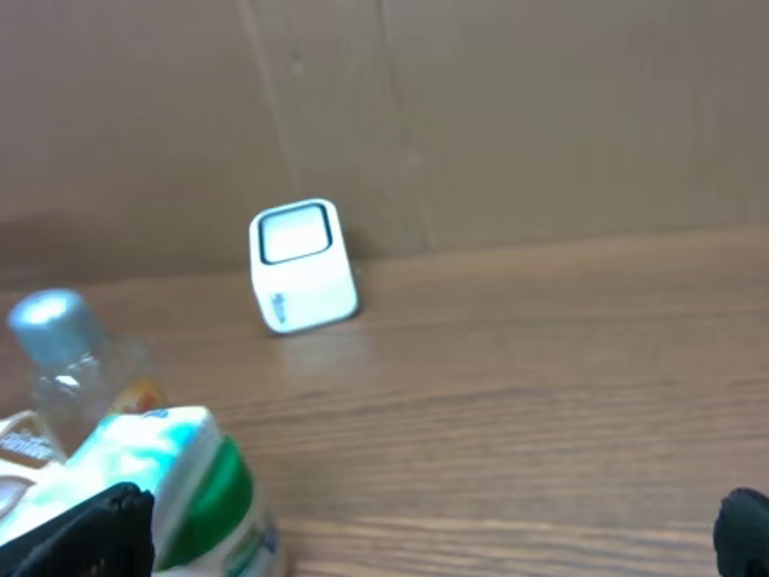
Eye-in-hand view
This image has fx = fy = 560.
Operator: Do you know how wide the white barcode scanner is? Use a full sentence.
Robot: To fit around the white barcode scanner, the fingers should spread 8.9 cm.
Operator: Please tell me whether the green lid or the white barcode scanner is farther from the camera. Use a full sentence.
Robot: Between the white barcode scanner and the green lid, the one that lies farther from the camera is the white barcode scanner.
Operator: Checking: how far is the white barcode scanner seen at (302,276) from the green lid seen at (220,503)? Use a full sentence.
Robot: The vector from the white barcode scanner seen at (302,276) to the green lid seen at (220,503) has a length of 29.6 cm.
